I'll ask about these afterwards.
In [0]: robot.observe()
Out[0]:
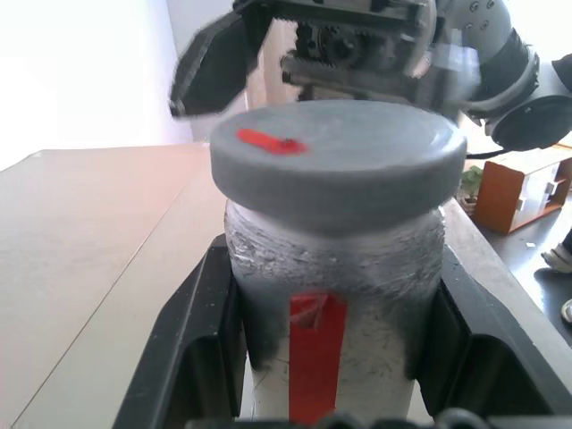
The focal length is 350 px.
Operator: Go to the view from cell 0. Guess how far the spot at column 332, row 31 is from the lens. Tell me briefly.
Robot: 0.136 meters, roughly.
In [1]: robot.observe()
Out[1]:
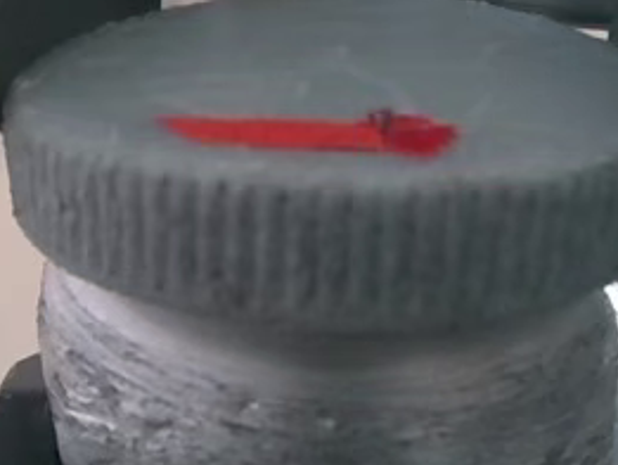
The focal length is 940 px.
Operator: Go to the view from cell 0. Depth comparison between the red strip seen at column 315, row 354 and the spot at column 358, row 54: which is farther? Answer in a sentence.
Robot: The spot at column 358, row 54 lies farther out.
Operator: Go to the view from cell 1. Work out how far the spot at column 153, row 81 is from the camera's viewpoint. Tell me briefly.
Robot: About 0.063 meters from the camera.
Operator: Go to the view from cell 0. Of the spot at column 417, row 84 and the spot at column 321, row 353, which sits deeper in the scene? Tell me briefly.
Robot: the spot at column 417, row 84
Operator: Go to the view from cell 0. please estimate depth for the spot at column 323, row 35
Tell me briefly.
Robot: Around 0.138 meters.
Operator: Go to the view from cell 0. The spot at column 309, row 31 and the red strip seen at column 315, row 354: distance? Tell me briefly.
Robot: Roughly 0.125 meters.
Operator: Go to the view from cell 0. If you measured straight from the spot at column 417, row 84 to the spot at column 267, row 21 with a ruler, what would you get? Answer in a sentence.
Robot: It comes to 0.064 meters.
